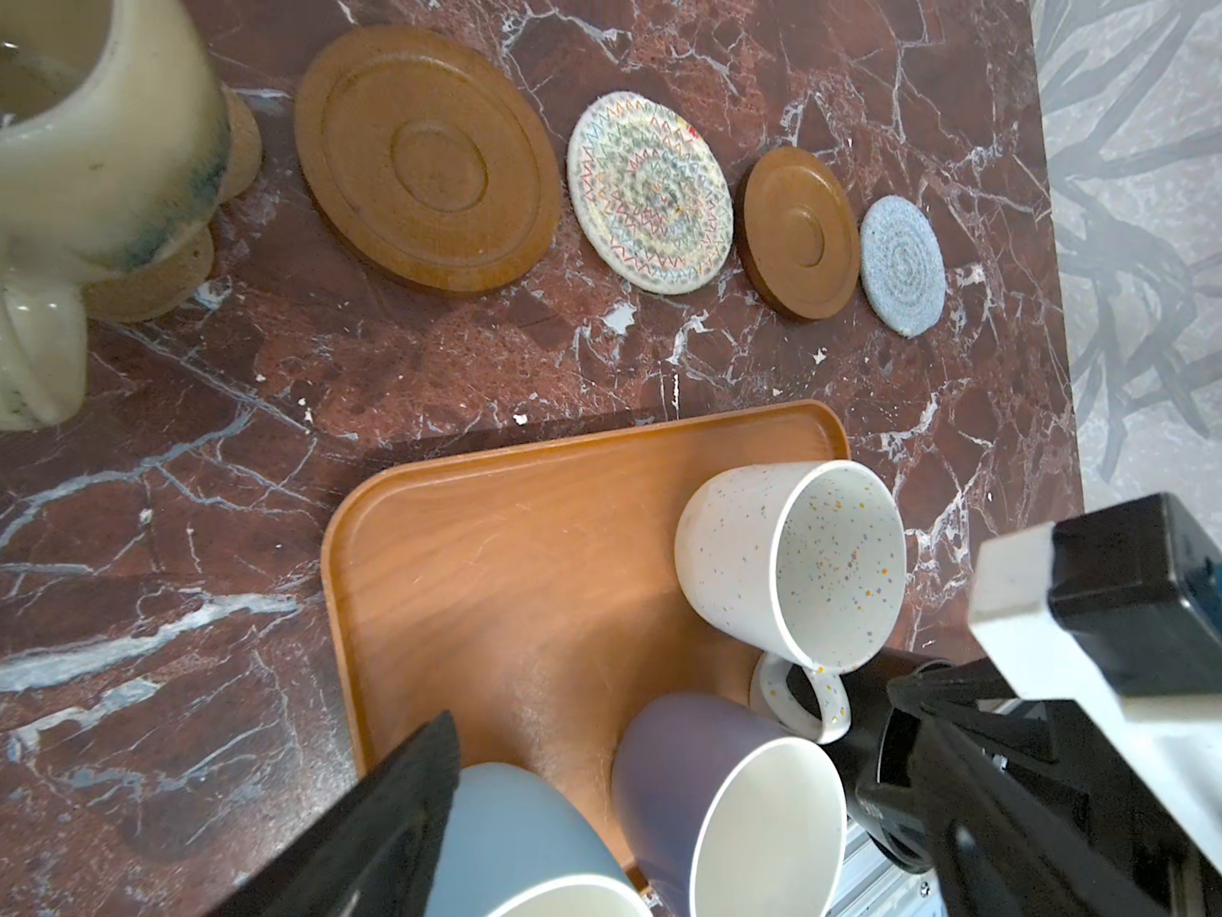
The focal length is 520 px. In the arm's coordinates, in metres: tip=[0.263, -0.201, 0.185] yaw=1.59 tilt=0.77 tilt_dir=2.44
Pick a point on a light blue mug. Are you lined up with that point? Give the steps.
Light blue mug: at (526, 861)
Spot straight below the gripper: (477, 605)
Offset right in the picture ≈ -0.002 m
Offset up in the picture ≈ -0.059 m
Picture right, in the arm's axes = (cos(yaw), sin(yaw)) = (cos(1.59), sin(1.59)) = (-0.019, 1.000)
Picture up, in the arm's axes = (-sin(yaw), cos(yaw)) = (-1.000, -0.019)
Move = offset right · picture right + offset up · picture up = -0.002 · (-0.019, 1.000) + (-0.059) · (-1.000, -0.019) = (0.059, -0.001) m
Target = tip + move = (0.263, -0.201) + (0.059, -0.001) = (0.322, -0.202) m
Length of the move = √(0.059² + (-0.001)²) = 0.059 m
Lined up (within 0.02 m)? 0.059 ≥ 0.02, so no
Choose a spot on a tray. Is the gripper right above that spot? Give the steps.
Tray: at (511, 613)
Spot straight below the gripper: (477, 605)
Offset right in the picture ≈ 0.016 m
Offset up in the picture ≈ -0.005 m
Picture right, in the arm's axes = (cos(yaw), sin(yaw)) = (cos(1.59), sin(1.59)) = (-0.019, 1.000)
Picture up, in the arm's axes = (-sin(yaw), cos(yaw)) = (-1.000, -0.019)
Move = offset right · picture right + offset up · picture up = 0.016 · (-0.019, 1.000) + (-0.005) · (-1.000, -0.019) = (0.005, 0.016) m
Target = tip + move = (0.263, -0.201) + (0.005, 0.016) = (0.268, -0.185) m
Length of the move = √(0.005² + 0.016²) = 0.017 m
Lined up (within 0.02 m)? 0.017 < 0.02, so yes
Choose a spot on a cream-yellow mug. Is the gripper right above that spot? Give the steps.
Cream-yellow mug: at (88, 97)
Spot straight below the gripper: (477, 605)
Offset right in the picture ≈ -0.105 m
Offset up in the picture ≈ 0.128 m
Picture right, in the arm's axes = (cos(yaw), sin(yaw)) = (cos(1.59), sin(1.59)) = (-0.019, 1.000)
Picture up, in the arm's axes = (-sin(yaw), cos(yaw)) = (-1.000, -0.019)
Move = offset right · picture right + offset up · picture up = -0.105 · (-0.019, 1.000) + 0.128 · (-1.000, -0.019) = (-0.126, -0.107) m
Target = tip + move = (0.263, -0.201) + (-0.126, -0.107) = (0.137, -0.308) m
Length of the move = √((-0.126)² + (-0.107)²) = 0.165 m
Lined up (within 0.02 m)? 0.165 ≥ 0.02, so no
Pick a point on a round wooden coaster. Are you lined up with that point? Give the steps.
Round wooden coaster: at (429, 166)
Spot straight below the gripper: (477, 605)
Offset right in the picture ≈ -0.026 m
Offset up in the picture ≈ 0.186 m
Picture right, in the arm's axes = (cos(yaw), sin(yaw)) = (cos(1.59), sin(1.59)) = (-0.019, 1.000)
Picture up, in the arm's axes = (-sin(yaw), cos(yaw)) = (-1.000, -0.019)
Move = offset right · picture right + offset up · picture up = -0.026 · (-0.019, 1.000) + 0.186 · (-1.000, -0.019) = (-0.186, -0.030) m
Target = tip + move = (0.263, -0.201) + (-0.186, -0.030) = (0.077, -0.231) m
Length of the move = √((-0.186)² + (-0.030)²) = 0.188 m
Lined up (within 0.02 m)? 0.188 ≥ 0.02, so no
